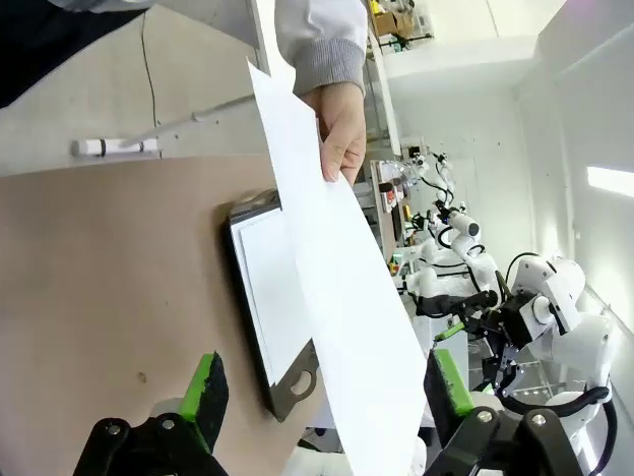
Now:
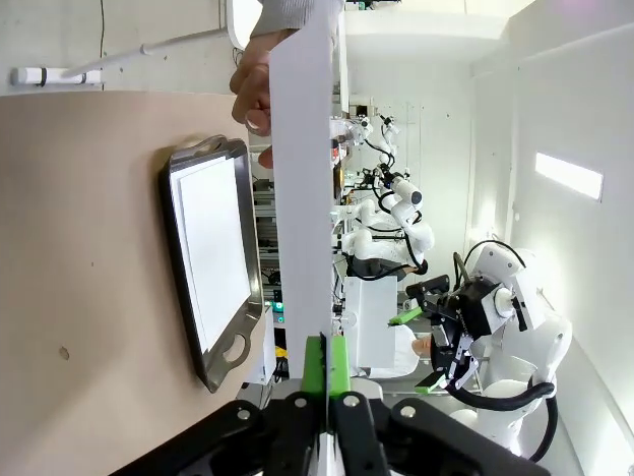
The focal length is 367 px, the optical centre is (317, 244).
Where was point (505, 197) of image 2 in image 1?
[565, 217]
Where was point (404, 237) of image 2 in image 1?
[468, 270]
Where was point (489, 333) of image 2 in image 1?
[530, 340]
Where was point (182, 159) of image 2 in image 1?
[240, 212]
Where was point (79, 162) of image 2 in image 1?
[150, 219]
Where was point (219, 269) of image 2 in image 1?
[283, 310]
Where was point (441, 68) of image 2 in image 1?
[484, 97]
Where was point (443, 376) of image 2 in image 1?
[489, 386]
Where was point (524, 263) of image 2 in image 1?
[555, 269]
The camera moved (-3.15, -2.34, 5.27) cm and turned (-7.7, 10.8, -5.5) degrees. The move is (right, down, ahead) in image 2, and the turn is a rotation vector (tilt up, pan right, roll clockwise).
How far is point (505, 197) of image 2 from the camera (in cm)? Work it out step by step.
Same point in image 1: (565, 217)
Lens distortion: too large to triangulate
Depth: about 390.4 cm
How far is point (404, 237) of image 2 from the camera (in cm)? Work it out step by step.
Same point in image 1: (468, 270)
Lens distortion: too large to triangulate
Depth: about 216.1 cm
